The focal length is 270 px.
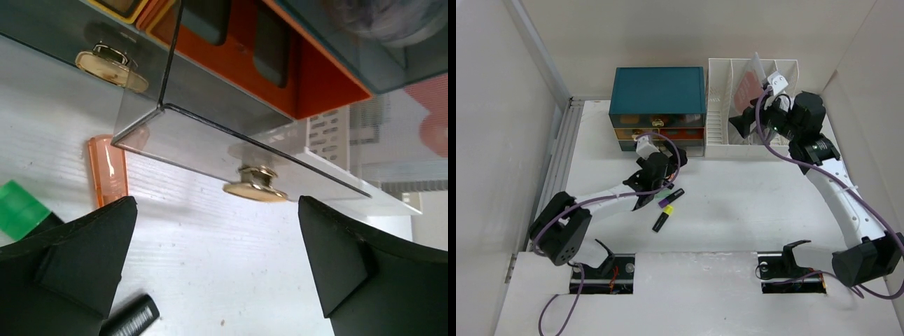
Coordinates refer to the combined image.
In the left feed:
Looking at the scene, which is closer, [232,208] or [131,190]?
[131,190]

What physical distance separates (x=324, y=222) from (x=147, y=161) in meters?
0.179

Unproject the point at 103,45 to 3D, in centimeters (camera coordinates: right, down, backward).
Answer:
(-8.5, -8.8, -18.8)

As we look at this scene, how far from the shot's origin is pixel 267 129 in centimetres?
30.4

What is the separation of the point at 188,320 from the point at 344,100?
0.236 m

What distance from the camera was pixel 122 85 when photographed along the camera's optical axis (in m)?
0.227

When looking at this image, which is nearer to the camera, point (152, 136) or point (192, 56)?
point (152, 136)

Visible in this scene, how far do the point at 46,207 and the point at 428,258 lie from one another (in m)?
0.210

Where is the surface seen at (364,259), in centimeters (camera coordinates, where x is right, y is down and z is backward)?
(4.0, 2.5, -7.9)

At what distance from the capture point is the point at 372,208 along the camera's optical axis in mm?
442

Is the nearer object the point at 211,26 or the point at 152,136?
the point at 152,136

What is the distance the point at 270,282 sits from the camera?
1.066 feet

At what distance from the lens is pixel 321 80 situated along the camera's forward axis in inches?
9.51

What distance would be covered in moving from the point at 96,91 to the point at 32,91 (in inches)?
1.78

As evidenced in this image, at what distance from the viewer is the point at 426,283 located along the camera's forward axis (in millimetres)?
55

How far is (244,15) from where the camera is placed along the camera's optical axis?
224 millimetres

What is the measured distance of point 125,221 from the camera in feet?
0.446
